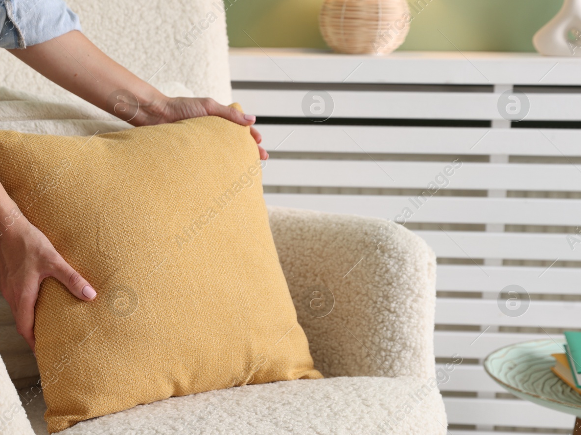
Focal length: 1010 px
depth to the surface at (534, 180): 2.15 metres
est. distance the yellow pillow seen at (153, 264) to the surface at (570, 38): 1.25 metres
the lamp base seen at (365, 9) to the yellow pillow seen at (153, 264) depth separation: 0.78 metres
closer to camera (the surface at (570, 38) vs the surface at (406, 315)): the surface at (406, 315)
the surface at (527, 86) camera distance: 2.17 metres
